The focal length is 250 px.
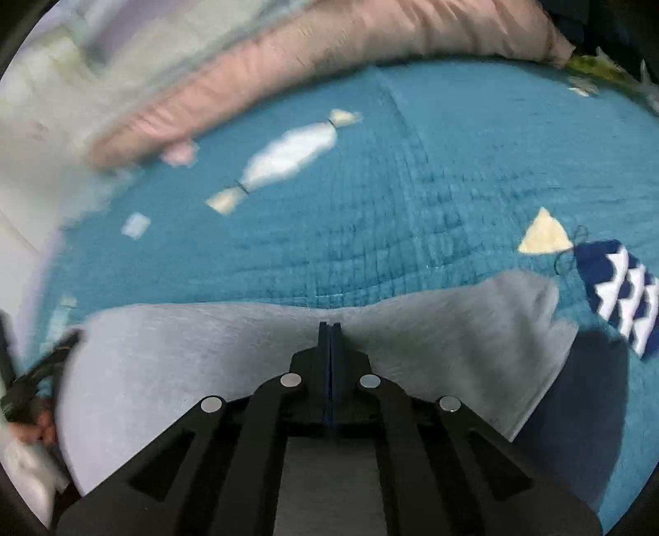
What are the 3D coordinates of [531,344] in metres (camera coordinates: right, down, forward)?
(0.100, 0.037, 0.091)

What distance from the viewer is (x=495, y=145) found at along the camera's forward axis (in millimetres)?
163

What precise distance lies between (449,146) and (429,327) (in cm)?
15.5

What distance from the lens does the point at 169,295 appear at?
20.7cm

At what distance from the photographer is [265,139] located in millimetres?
285

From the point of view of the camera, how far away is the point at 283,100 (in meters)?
0.33

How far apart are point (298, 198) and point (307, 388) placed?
0.528 ft

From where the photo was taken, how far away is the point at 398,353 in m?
0.11

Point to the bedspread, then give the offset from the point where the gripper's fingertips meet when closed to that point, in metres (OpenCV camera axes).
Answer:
(412, 205), offset (0.055, -0.079, 0.032)

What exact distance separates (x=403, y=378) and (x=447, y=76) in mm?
369

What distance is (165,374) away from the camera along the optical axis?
145 mm

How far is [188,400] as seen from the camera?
0.13 m

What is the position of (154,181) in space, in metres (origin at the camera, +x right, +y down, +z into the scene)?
(-0.342, -0.171, 0.391)

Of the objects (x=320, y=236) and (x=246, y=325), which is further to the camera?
(x=320, y=236)

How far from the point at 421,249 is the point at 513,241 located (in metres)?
0.06

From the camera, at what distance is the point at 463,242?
136 mm

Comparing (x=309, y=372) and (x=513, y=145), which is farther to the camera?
(x=513, y=145)

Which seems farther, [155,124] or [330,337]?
[155,124]
